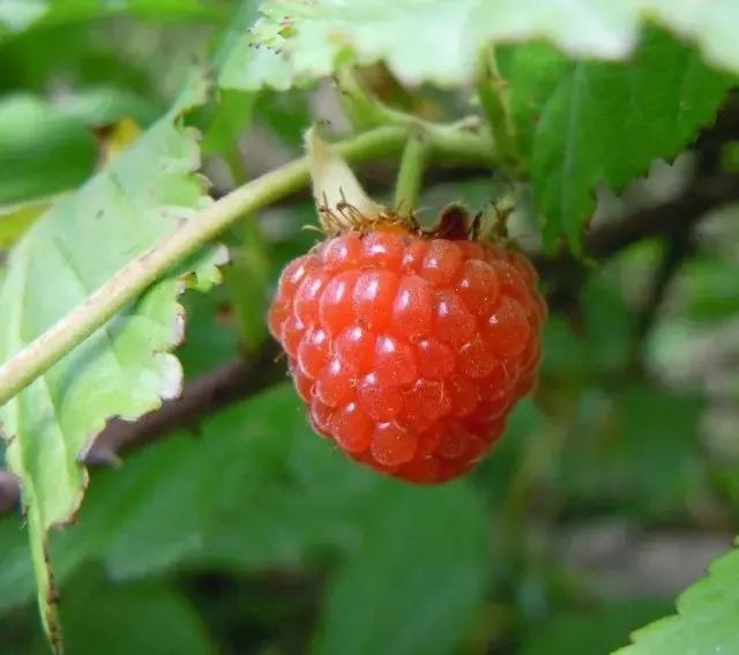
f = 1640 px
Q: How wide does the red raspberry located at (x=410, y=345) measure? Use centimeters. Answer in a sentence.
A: The true width of the red raspberry located at (x=410, y=345) is 1.7 centimeters.
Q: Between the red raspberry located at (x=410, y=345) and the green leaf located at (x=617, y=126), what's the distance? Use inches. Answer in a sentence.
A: The vector from the red raspberry located at (x=410, y=345) to the green leaf located at (x=617, y=126) has a length of 0.9 inches.
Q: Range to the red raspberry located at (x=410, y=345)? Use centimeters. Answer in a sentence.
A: The camera is separated from the red raspberry located at (x=410, y=345) by 10.3 centimeters.
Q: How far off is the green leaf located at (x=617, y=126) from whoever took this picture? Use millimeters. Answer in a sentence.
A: The depth of the green leaf located at (x=617, y=126) is 113 millimeters.
